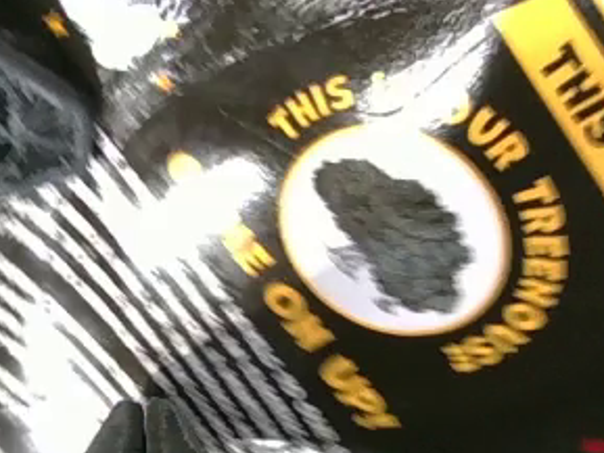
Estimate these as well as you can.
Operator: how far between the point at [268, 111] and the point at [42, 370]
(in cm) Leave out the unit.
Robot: 7.2
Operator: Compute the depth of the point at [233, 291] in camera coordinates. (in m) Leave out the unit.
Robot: 0.122
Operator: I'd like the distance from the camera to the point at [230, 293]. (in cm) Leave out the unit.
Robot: 12.3
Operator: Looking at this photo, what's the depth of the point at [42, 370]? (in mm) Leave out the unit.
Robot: 148
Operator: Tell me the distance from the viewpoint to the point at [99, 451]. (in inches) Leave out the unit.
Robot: 4.2
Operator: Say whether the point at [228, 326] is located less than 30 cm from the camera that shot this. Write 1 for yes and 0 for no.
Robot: 1
